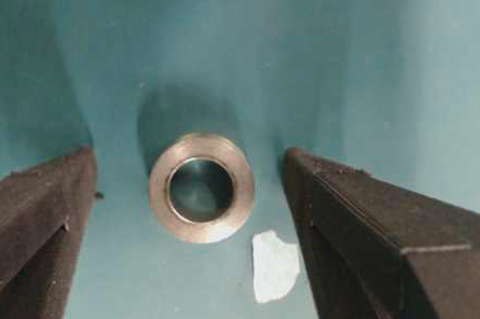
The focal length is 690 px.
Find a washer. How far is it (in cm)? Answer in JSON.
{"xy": [202, 188], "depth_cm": 16.0}
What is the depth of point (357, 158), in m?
0.162
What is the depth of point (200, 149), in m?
0.152
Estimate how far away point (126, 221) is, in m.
0.163
